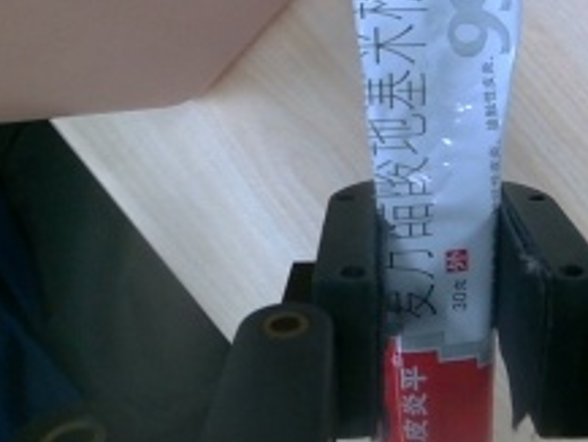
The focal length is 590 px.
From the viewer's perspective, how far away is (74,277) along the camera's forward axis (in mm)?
335

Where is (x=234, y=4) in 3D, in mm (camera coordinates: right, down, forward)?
(-17, -64, 177)

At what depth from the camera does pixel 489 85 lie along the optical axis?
0.078 m

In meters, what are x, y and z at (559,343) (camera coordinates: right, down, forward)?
(0.034, 0.016, 0.072)

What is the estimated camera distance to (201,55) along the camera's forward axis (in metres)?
0.193

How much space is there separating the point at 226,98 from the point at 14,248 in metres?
0.182

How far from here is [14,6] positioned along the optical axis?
0.375 ft

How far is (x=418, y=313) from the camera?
0.092 metres

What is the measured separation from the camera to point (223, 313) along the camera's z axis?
9.70 inches

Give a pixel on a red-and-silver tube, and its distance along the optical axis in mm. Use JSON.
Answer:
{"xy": [426, 128], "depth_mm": 82}

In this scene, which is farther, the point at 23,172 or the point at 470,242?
the point at 23,172

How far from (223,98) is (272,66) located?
0.92 inches

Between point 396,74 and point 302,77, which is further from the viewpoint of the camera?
point 302,77

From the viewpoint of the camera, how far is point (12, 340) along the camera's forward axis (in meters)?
0.341

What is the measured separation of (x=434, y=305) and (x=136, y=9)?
10.1 cm

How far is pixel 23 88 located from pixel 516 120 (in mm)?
139

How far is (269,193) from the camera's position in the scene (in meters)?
0.226
